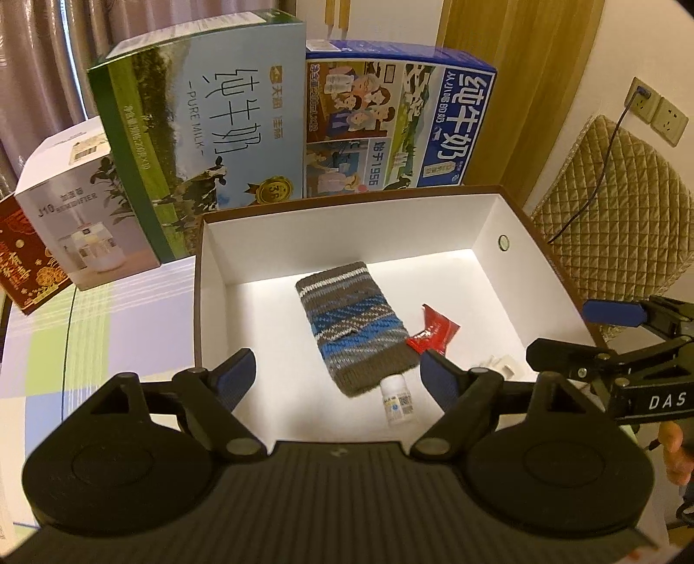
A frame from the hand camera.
The estimated depth of the spot at pixel (548, 113) from the camera is 61 cm.
The estimated depth of the spot at pixel (302, 348) from the camera is 34 cm.
The estimated depth of the spot at pixel (310, 351) from the camera is 34 cm.
